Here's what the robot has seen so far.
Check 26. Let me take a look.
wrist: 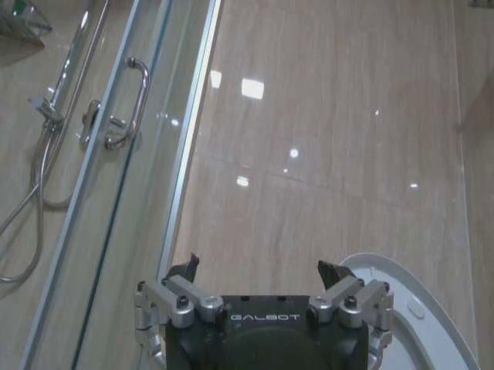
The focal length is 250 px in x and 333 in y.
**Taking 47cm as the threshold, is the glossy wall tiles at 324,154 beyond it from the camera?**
Yes

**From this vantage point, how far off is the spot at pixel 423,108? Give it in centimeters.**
104.0

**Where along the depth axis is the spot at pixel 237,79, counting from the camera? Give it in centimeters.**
102.1

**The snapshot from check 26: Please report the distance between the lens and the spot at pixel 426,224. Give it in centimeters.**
91.8

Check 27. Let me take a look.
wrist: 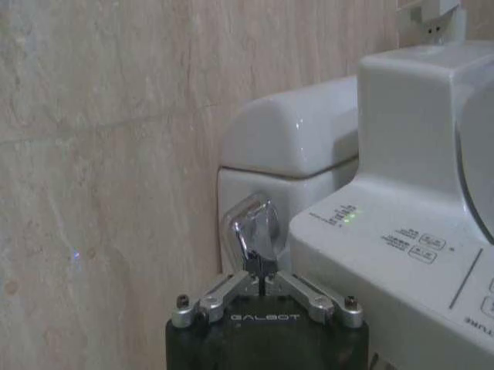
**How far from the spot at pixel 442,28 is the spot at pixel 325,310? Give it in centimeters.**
73.8

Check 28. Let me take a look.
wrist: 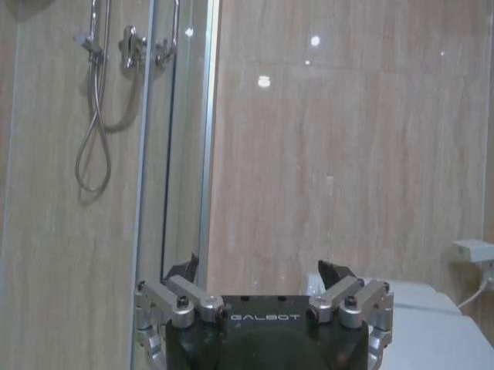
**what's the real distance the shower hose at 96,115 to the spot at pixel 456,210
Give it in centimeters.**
140.4

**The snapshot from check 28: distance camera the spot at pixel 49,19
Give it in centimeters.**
103.9

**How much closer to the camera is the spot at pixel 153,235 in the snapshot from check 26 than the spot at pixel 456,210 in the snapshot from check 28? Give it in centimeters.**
14.2

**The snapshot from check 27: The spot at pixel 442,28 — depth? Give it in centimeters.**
61.3

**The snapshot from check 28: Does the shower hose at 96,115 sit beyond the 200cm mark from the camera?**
No

